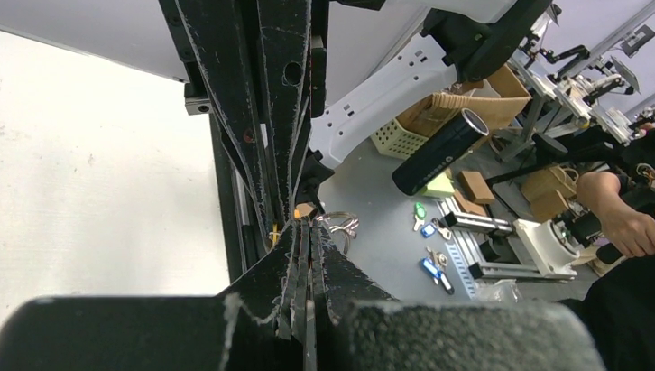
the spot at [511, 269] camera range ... 0.885 m.
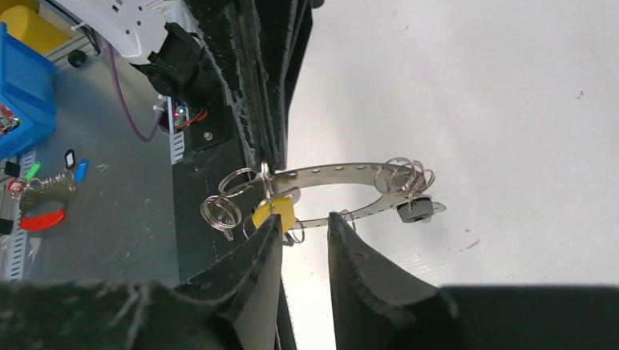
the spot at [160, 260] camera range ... 0.521 m.
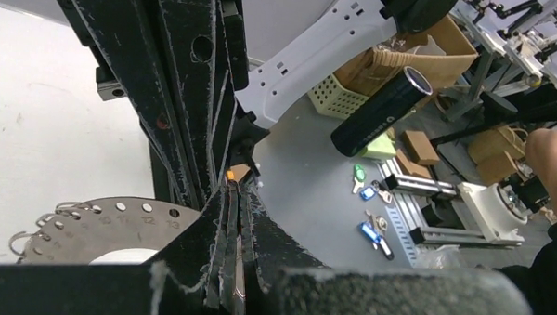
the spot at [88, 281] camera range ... 0.032 m.
